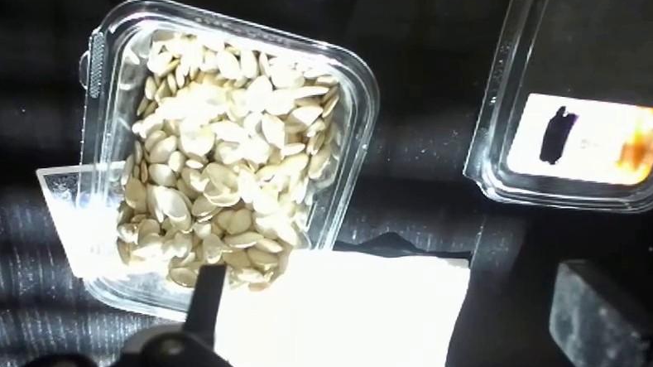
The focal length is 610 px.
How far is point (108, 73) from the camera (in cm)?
36.2
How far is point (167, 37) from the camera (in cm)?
34.5
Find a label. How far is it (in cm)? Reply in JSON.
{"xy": [584, 140], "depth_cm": 38.0}
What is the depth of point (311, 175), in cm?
34.1
